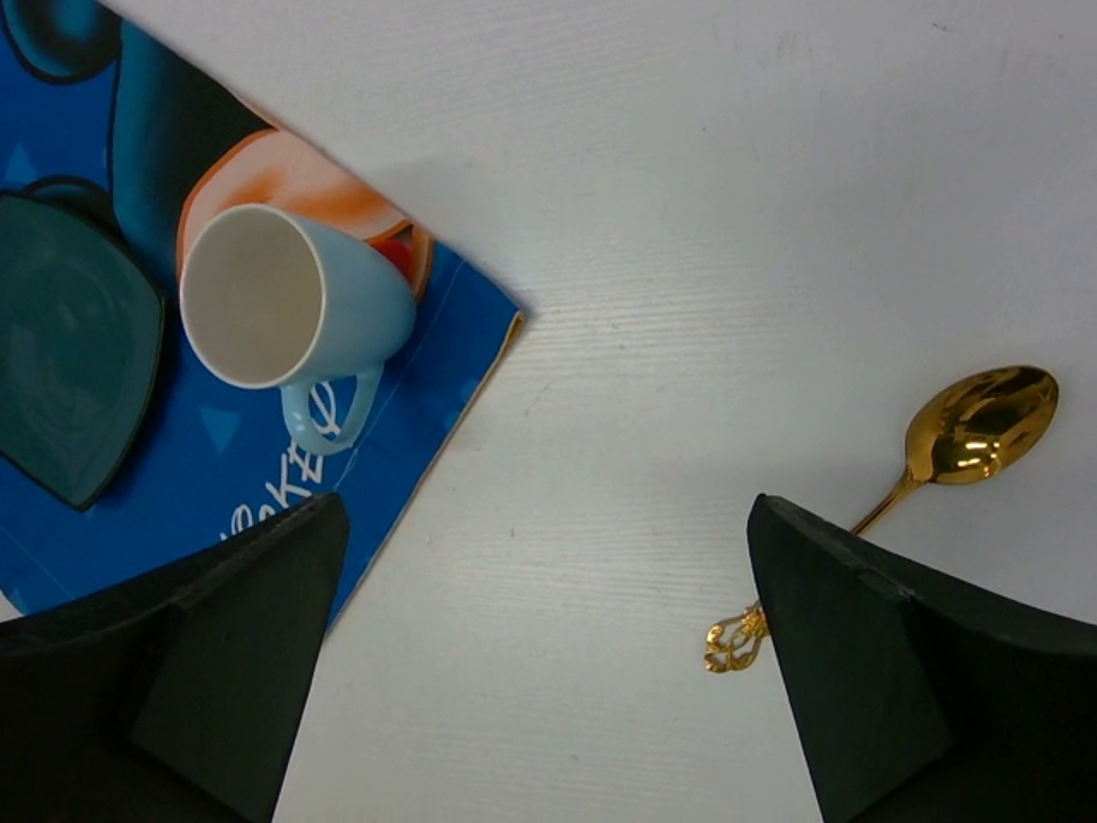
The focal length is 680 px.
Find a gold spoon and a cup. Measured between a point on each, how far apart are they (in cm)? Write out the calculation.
Gold spoon: at (964, 434), depth ≈ 28.6 cm
Cup: at (276, 309), depth ≈ 34.0 cm
Difference in the image plane ≈ 32.0 cm
Depth difference = 34.0 - 28.6 = 5.4 cm
Distance = √(difference in the image plane² + depth difference²) = √(32.0² + 5.4²) = 32.5 cm
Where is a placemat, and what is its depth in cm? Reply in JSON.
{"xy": [225, 498], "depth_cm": 43.9}
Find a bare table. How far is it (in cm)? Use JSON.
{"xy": [686, 258], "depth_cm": 33.9}
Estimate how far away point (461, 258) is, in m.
0.37
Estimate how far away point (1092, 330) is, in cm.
28.8
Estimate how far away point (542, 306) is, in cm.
36.4
